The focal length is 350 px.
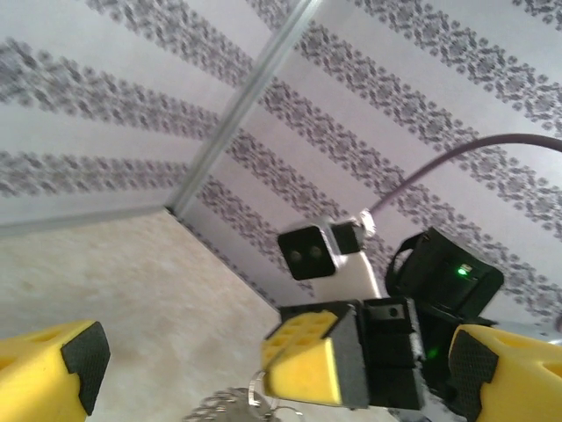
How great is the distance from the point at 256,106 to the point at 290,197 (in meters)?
0.216

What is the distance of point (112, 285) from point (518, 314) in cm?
72.3

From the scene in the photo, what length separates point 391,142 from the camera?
69.3 cm

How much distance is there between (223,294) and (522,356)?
60.6cm

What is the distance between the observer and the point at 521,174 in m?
0.627

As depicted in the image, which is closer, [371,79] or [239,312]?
[239,312]

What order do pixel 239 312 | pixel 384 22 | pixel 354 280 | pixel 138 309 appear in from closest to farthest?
pixel 354 280 → pixel 138 309 → pixel 239 312 → pixel 384 22

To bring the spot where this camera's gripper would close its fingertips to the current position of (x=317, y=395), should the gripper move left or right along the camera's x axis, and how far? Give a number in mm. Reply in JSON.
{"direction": "right", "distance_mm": 21}

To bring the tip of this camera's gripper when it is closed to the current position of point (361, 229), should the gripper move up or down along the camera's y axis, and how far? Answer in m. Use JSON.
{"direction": "up", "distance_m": 0.023}

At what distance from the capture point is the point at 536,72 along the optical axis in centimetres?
60.2

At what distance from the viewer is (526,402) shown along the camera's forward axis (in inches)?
2.64

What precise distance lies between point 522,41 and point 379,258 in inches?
18.42

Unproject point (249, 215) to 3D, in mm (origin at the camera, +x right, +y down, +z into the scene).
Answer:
(-59, 4, 808)

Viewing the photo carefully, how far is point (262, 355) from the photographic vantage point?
0.201 m

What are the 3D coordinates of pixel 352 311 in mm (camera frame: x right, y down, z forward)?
(49, 62, 218)

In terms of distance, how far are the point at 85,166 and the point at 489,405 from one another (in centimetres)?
58.9

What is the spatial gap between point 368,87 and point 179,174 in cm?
44.9

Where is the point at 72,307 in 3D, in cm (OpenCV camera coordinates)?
(-25.1, 11.5, 42.3)

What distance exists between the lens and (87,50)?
16.35 inches

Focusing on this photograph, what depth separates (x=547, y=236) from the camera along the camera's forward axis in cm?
62.5

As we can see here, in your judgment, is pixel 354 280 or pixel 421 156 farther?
pixel 421 156

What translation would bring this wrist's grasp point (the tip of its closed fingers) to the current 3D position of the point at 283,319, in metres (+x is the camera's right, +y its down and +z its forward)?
(0.006, 0.049, 0.178)

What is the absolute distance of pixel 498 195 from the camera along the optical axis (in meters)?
0.643

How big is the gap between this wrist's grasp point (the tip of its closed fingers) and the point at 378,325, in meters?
0.163

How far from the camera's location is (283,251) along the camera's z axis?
264 millimetres

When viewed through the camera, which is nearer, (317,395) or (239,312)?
(317,395)

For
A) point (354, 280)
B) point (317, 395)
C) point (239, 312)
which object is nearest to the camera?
point (317, 395)
